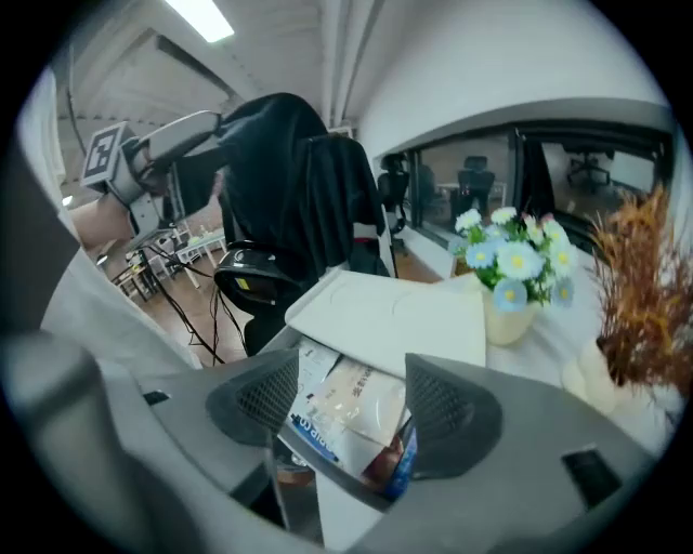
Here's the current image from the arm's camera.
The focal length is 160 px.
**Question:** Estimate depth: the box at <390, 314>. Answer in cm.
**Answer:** It's about 20.3 cm away.

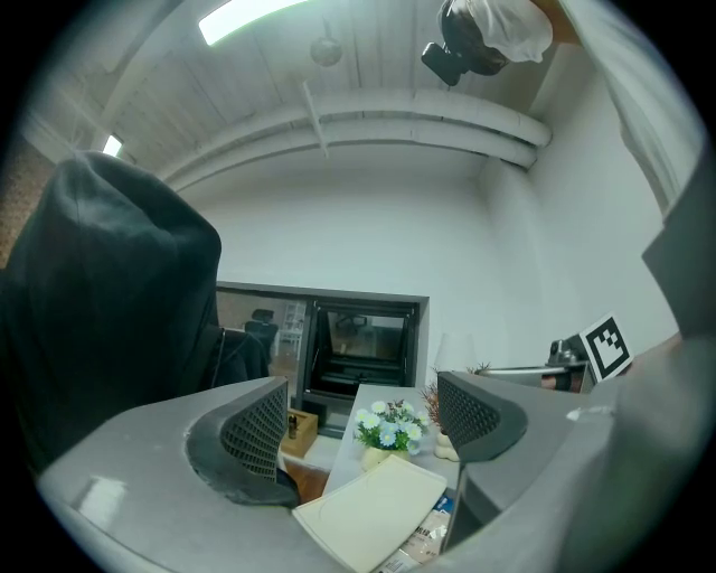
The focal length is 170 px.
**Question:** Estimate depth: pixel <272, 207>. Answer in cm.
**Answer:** It's about 146.0 cm away.

